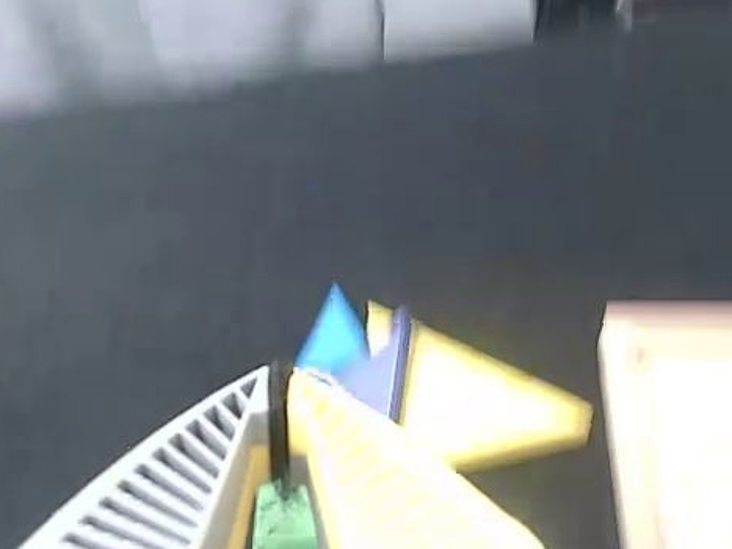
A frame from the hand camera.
How much larger is the depth of the spot at [720, 151] than that of the green square @ [282, 529]?
a) 9.5cm
b) 4.8cm
a
How much larger is the depth of the spot at [502, 80] than that of the spot at [414, 378]?
a) 12.8cm
b) 22.6cm
c) 4.1cm
d) 7.2cm
a
What distance separates the spot at [414, 378] from the blue triangle @ [334, 330]?
a) 4.2cm
b) 2.0cm
c) 8.9cm
a
Where along the depth axis is the blue triangle @ [334, 330], counting from the camera?
a) 18.5cm
b) 11.3cm
c) 6.9cm
d) 30.3cm
d
How far is the spot at [464, 537] from where the picture was taken?
a) 4.1cm
b) 1.9cm
c) 18.4cm
d) 8.6cm
d
What's the z-distance of the spot at [433, 483] from the camera?
a) 4.5cm
b) 20.7cm
c) 9.6cm
c
What distance separates the spot at [16, 331] from the camera?
a) 33.7cm
b) 17.9cm
a
